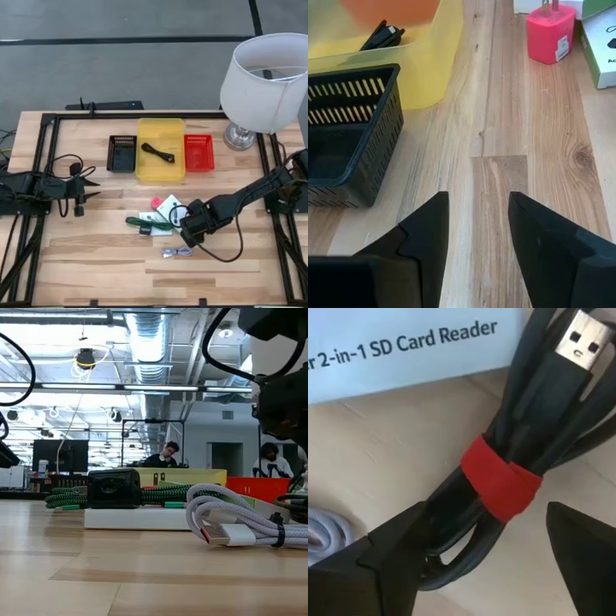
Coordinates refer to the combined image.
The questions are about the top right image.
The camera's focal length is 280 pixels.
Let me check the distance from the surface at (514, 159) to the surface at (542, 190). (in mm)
About 32mm
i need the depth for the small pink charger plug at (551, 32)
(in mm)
About 235mm
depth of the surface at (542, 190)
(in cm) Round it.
About 18cm
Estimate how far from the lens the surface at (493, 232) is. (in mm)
About 168mm
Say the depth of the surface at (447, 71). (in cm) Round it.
About 27cm
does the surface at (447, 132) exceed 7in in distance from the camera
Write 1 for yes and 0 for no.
1
